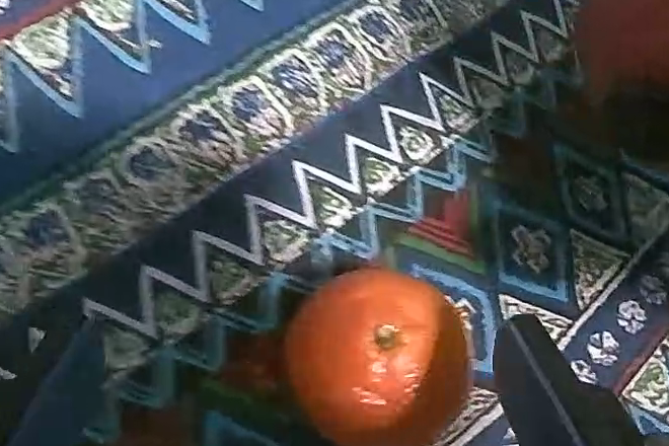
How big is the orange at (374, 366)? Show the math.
Actual size ≈ 4.3 cm
Edges: (313, 428), (445, 296)
Size in the image = sqrt((445 - 313)^2 + (428 - 296)^2) = 187 px
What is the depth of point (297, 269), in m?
0.18
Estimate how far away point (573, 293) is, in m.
0.18
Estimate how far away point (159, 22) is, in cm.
19.4
